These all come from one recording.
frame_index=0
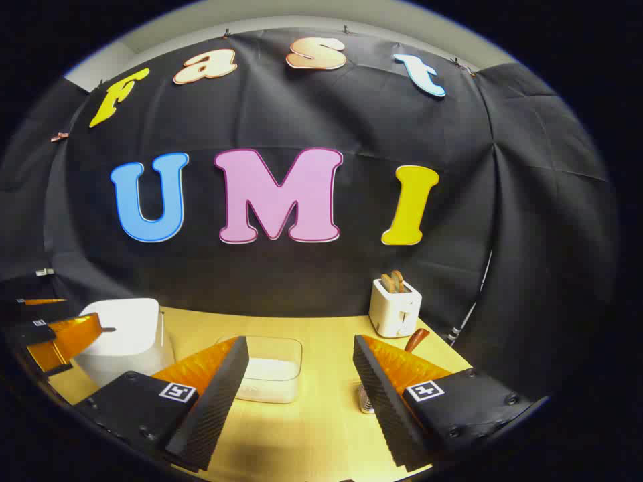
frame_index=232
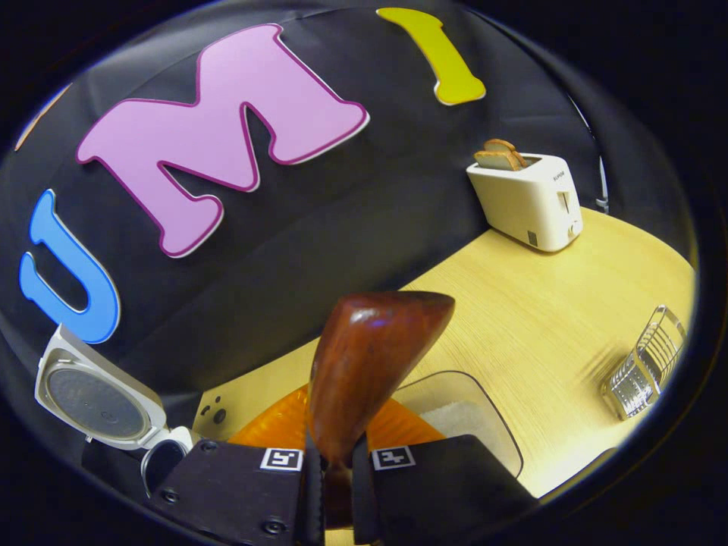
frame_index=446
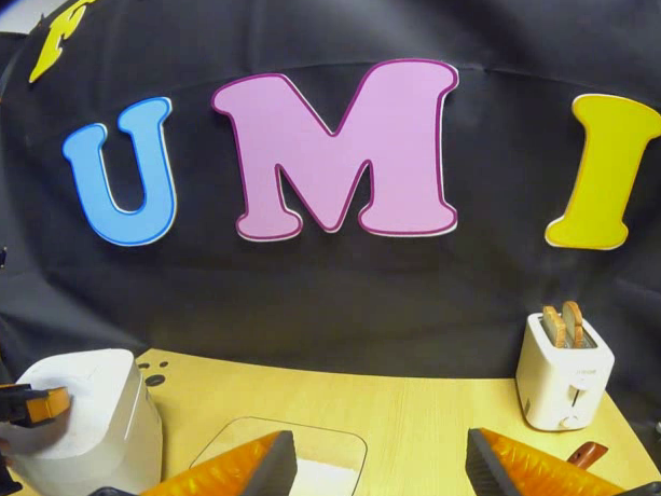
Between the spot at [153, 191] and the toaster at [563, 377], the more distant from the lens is the spot at [153, 191].
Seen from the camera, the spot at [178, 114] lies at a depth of 19.7 inches.
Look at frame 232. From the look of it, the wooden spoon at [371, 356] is 2.3 inches from the camera.
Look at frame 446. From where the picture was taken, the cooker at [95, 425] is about 11.4 inches away.
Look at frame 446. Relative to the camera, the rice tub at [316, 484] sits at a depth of 14.4 inches.
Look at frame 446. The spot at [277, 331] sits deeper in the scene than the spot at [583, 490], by 23.8 inches.
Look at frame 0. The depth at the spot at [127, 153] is 16.7 inches.
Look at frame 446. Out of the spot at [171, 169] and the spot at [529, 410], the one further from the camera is the spot at [171, 169].
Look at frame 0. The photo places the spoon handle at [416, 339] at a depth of 13.6 inches.
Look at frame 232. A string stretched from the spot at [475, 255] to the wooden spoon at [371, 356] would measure 18.9 inches.
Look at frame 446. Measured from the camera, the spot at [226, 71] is 18.0 inches away.
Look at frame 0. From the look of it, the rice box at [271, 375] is 15.8 inches from the camera.
